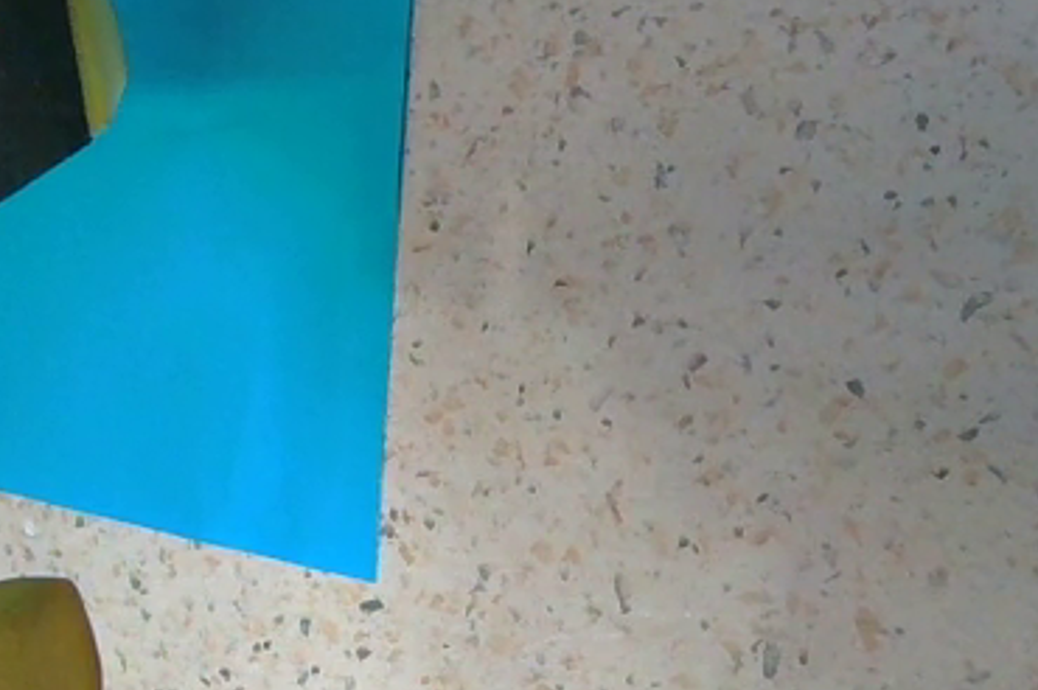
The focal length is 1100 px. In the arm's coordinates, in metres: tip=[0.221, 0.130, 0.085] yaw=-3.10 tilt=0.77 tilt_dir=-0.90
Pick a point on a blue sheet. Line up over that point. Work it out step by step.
Blue sheet: pixel (152, 340)
Spot straight below the gripper: (893, 524)
Offset right in the picture ≈ -0.164 m
Offset up in the picture ≈ 0.031 m
Picture right, in the arm's axes = (cos(yaw), sin(yaw)) = (cos(-3.10), sin(-3.10)) = (-0.999, -0.042)
Picture up, in the arm's axes = (-sin(yaw), cos(yaw)) = (0.042, -0.999)
Move = offset right × picture right + offset up × picture up = -0.164 × (-0.999, -0.042) + 0.031 × (0.042, -0.999) = (0.165, -0.024) m
Goal = tip + move = (0.221, 0.130) + (0.165, -0.024) = (0.386, 0.106) m
Length of the move = √(0.165² + (-0.024)²) = 0.167 m
Lined up before the move (within 0.02 m)? 0.167 ≥ 0.02, so no
